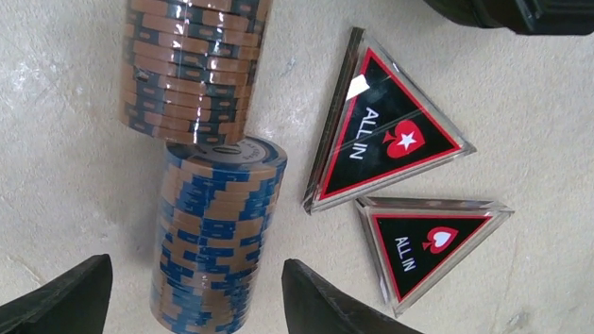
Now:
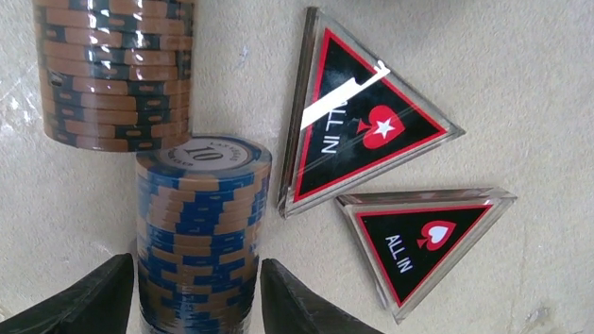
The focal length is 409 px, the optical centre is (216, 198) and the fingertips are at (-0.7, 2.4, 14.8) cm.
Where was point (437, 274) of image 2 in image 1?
[436, 275]
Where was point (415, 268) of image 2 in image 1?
[417, 268]
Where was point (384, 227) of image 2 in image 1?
[395, 229]
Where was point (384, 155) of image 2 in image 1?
[404, 164]
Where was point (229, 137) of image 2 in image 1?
[258, 136]
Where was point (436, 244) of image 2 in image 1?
[439, 248]
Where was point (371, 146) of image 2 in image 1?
[394, 156]
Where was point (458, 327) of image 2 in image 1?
[447, 325]
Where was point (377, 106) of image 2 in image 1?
[403, 120]
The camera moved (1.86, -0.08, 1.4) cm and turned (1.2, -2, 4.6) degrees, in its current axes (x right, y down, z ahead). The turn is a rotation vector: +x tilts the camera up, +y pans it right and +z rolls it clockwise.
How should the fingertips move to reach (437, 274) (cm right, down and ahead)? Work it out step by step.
In image 1: (436, 275)
Lens distortion: small
Without the rotation = (436, 275) rotated by (-1.2, 2, -4.6) degrees = (462, 267)
Disparity in x = 462 - 437 = 25 px
Pixels from centre = 462 - 216 = 246 px
Depth = (focal length * move right - pixels from centre * move ahead) / disparity = (409 * 1.86 - 246 * 1.4) / 25 = (760.74 - 344.4) / 25 = 416.34 / 25 = 16.7 cm
Right of the camera = (x - centre x) * depth / focal length = (437 - 216) * 16.7 / 409 = 9.0 cm
Down from the camera = (y - centre y) * depth / focal length = (274 - 198) * 16.7 / 409 = 3.1 cm
Offset = (right, down, depth) - fingertips = (9.0, 3.1, 16.7) - (-0.7, 2.4, 14.8) = (9.7, 0.7, 1.9) cm
Is that point where the fingertips would close? no
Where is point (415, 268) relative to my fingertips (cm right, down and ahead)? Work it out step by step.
In image 1: (417, 268)
Lens distortion: small
Without the rotation = (417, 268) rotated by (-1.2, 2, -4.6) degrees = (441, 261)
Disparity in x = 441 - 415 = 26 px
Pixels from centre = 441 - 216 = 225 px
Depth = (focal length * move right - pixels from centre * move ahead) / disparity = (409 * 1.86 - 225 * 1.4) / 26 = (760.74 - 315) / 26 = 445.74 / 26 = 17.1 cm
Right of the camera = (x - centre x) * depth / focal length = (415 - 216) * 17.1 / 409 = 8.3 cm
Down from the camera = (y - centre y) * depth / focal length = (268 - 198) * 17.1 / 409 = 2.9 cm
Offset = (right, down, depth) - fingertips = (8.3, 2.9, 17.1) - (-0.7, 2.4, 14.8) = (9.0, 0.5, 2.3) cm
Is that point where the fingertips would close? no
